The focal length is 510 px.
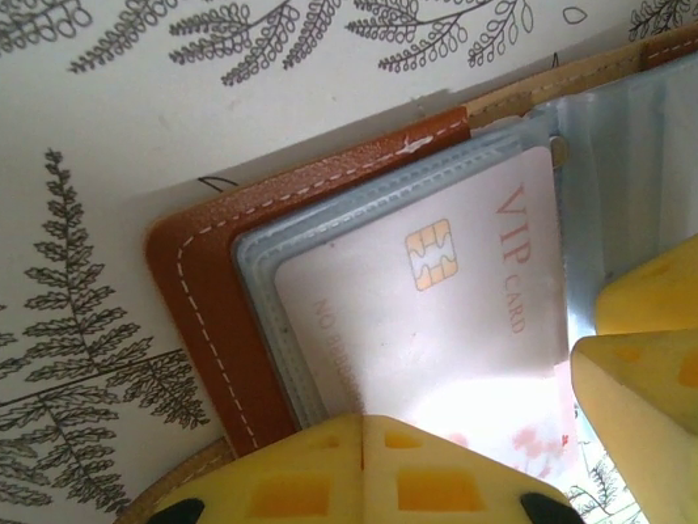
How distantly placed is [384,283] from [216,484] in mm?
39

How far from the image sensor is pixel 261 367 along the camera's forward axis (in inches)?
3.30

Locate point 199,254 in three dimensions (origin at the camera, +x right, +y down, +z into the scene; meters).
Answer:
(-0.022, -0.001, 0.074)

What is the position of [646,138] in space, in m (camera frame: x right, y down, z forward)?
(0.061, -0.025, 0.103)

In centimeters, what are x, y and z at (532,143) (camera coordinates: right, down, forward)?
(3.3, -2.1, 9.0)

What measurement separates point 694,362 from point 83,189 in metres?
0.098

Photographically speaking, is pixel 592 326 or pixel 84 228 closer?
pixel 84 228

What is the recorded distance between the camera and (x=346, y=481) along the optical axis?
6.9cm

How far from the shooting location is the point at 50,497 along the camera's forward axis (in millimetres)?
80

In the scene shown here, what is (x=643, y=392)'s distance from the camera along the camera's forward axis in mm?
82

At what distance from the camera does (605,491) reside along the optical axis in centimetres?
17.1

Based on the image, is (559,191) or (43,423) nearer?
(43,423)

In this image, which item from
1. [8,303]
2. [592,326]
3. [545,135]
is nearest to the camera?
[8,303]

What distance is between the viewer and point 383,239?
0.270ft

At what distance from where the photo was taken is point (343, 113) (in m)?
0.082

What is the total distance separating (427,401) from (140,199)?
2.45 inches

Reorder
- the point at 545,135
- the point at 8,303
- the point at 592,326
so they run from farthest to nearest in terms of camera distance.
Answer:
1. the point at 592,326
2. the point at 545,135
3. the point at 8,303

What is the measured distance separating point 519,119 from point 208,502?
3.09 inches

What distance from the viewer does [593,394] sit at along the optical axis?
99mm

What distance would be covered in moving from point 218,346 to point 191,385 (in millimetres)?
11

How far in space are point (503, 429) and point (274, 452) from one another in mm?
55

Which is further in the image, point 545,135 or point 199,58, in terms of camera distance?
point 545,135

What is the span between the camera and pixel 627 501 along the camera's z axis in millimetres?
181
